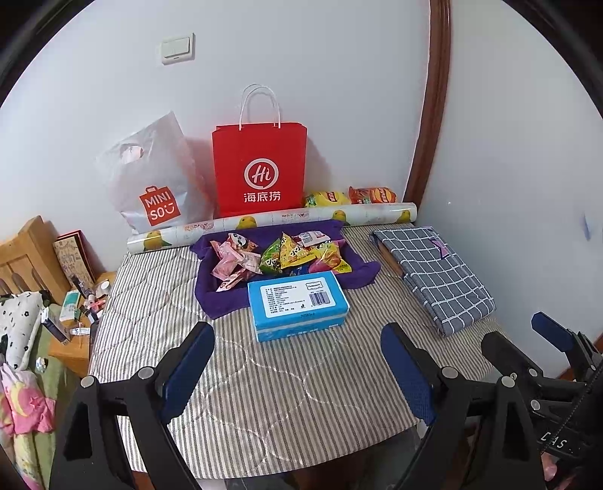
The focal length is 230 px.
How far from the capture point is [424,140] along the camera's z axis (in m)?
0.658

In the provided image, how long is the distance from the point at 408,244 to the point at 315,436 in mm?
504

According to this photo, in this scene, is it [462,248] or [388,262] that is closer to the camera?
[388,262]

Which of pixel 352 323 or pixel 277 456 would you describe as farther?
pixel 352 323

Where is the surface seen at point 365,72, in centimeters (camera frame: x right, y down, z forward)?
(20.1, -56.5, 49.7)

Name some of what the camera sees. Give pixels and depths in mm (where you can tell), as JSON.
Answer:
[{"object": "blue box", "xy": [298, 303], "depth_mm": 365}, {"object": "cluttered nightstand", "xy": [75, 313]}, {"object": "folded checked cloth", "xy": [433, 271], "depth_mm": 496}, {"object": "printed paper roll", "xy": [271, 222], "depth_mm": 575}, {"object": "white plastic bag", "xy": [151, 181], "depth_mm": 434}, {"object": "red paper bag", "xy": [260, 170], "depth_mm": 531}]

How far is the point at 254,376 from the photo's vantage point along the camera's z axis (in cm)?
32.1

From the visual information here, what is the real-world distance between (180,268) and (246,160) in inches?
11.74

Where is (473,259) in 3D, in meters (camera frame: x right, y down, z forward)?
(0.568, -0.007, 0.588)

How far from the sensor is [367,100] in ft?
1.844

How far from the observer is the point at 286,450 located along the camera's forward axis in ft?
0.775

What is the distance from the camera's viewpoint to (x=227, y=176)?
0.522m

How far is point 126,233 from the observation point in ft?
2.087

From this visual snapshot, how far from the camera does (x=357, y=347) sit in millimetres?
368

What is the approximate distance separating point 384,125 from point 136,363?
908 mm

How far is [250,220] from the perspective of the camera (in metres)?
0.559

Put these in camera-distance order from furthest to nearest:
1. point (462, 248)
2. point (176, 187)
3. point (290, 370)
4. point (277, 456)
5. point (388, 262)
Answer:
1. point (462, 248)
2. point (388, 262)
3. point (176, 187)
4. point (290, 370)
5. point (277, 456)

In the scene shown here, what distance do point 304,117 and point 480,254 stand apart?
67.7 centimetres
